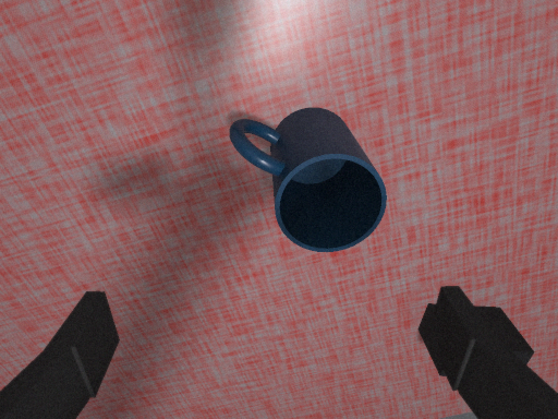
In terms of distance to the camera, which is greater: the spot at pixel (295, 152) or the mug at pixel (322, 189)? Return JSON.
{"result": "mug at pixel (322, 189)"}

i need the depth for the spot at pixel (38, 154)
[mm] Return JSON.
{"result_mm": 307}

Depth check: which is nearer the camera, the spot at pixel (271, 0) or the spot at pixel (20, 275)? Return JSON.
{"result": "spot at pixel (271, 0)"}

